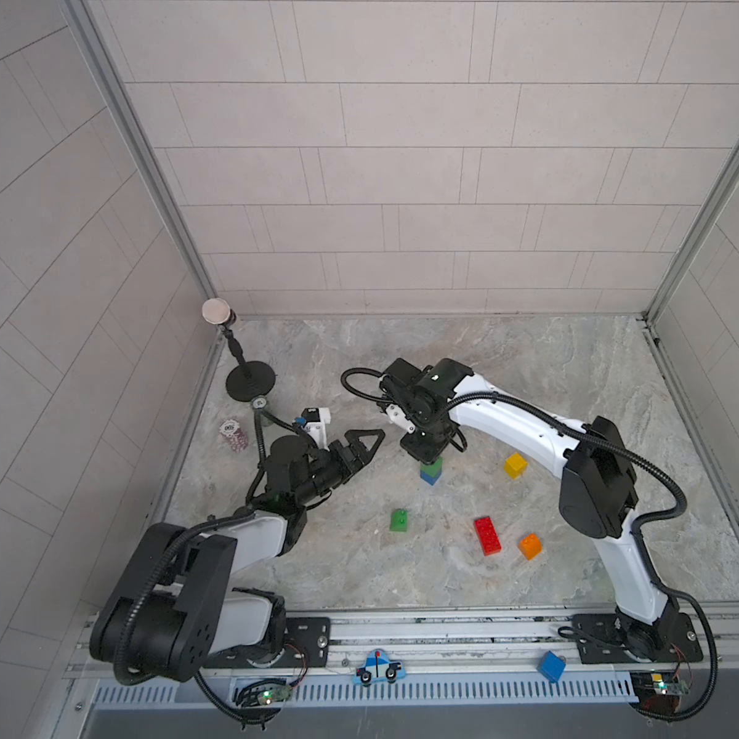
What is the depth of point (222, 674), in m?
0.704
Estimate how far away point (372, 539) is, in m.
0.844
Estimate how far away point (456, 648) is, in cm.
73.4
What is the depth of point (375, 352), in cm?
113.6
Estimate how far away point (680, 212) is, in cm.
101.7
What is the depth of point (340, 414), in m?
1.019
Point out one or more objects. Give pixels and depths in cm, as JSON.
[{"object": "long red lego brick", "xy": [485, 528], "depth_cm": 83.1}, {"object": "black microphone stand", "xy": [253, 381], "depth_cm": 106.0}, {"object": "orange square lego brick", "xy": [531, 546], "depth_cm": 82.2}, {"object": "small green lego brick", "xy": [398, 521], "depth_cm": 84.6}, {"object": "blue cube on rail", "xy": [551, 666], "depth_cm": 69.9}]
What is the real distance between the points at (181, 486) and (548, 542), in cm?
72.1
